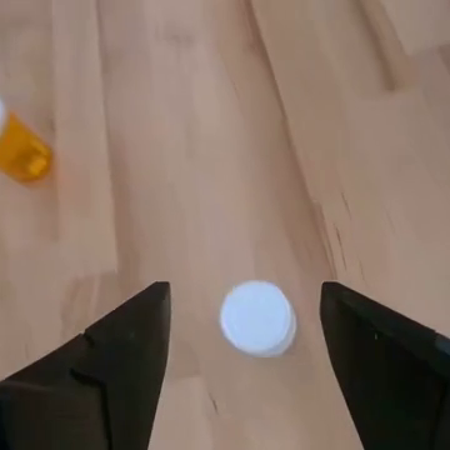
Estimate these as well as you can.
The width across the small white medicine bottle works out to 1.4 inches.
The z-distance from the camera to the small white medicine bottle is 7.2 inches.
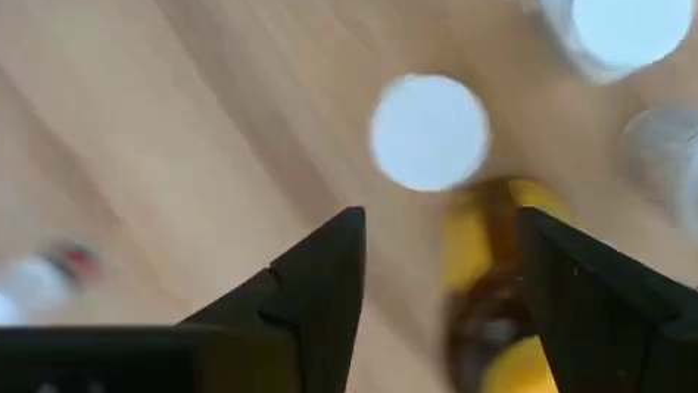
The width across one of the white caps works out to 1.8 inches.
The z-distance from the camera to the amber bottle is 6.0 inches.
